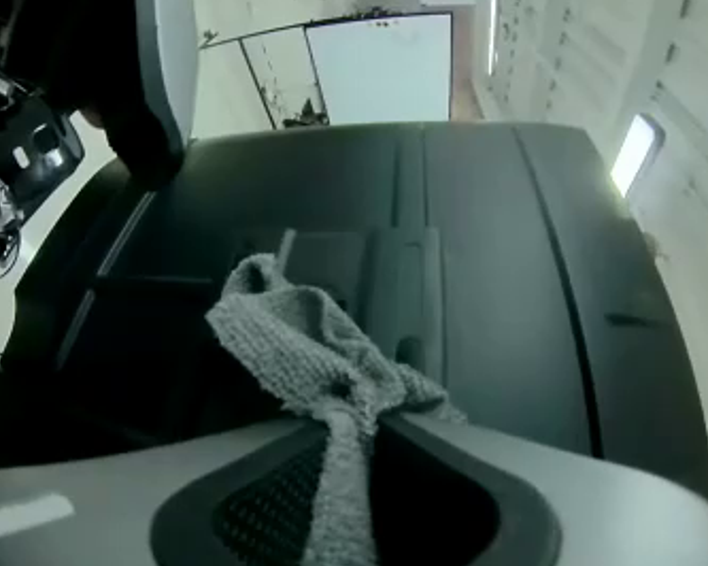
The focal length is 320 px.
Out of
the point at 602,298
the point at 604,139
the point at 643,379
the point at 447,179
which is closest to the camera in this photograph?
the point at 643,379

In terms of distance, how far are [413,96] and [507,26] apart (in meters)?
2.72

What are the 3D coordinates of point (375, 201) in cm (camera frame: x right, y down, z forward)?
(2.0, -7.9, 30.2)

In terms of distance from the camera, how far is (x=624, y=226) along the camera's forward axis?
0.26 m

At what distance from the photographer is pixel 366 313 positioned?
0.14 metres

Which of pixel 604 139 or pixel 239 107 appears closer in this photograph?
pixel 604 139

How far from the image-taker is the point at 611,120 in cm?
157.4

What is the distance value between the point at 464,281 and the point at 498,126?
0.24 m

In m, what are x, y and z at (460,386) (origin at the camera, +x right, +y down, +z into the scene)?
(0.068, 0.068, 0.199)

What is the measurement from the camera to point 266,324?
0.352 ft

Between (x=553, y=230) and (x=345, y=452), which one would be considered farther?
(x=553, y=230)

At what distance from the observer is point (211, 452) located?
0.07m

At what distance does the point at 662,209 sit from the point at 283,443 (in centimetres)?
222.0

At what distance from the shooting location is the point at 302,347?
10.5 centimetres

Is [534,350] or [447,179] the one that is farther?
[447,179]

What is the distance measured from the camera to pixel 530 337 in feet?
0.69

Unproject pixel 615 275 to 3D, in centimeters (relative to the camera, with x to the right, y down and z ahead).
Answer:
(22.6, -0.2, 23.1)

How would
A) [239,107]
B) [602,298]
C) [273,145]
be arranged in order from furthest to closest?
[239,107]
[273,145]
[602,298]

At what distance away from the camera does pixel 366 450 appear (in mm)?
101

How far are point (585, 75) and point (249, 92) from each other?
296.8 centimetres

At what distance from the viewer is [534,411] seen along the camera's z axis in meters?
0.18

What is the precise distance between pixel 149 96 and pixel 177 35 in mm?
26

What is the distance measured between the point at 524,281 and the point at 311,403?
0.663ft
